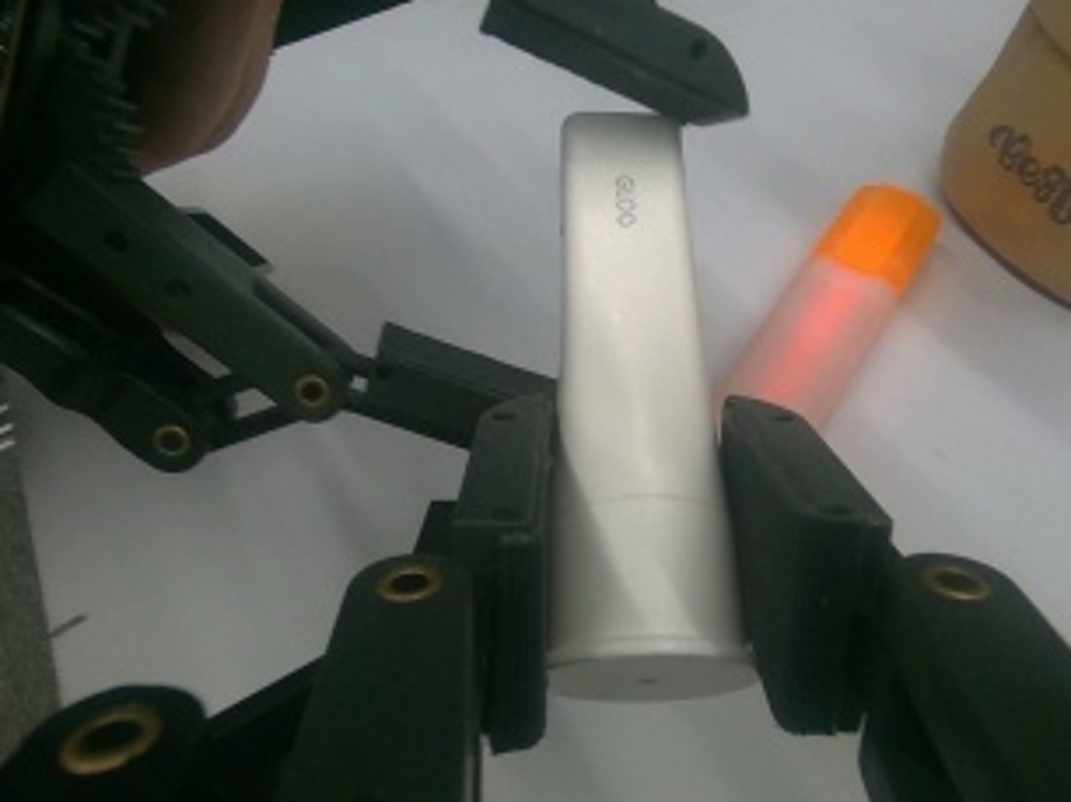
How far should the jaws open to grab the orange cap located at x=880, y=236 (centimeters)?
2.5 cm
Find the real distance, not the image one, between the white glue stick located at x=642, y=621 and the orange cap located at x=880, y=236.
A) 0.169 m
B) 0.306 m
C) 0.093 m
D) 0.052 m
A
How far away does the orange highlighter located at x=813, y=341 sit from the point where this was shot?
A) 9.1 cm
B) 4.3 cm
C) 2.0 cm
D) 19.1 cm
D
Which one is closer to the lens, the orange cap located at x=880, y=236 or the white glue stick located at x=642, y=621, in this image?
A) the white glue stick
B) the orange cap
A
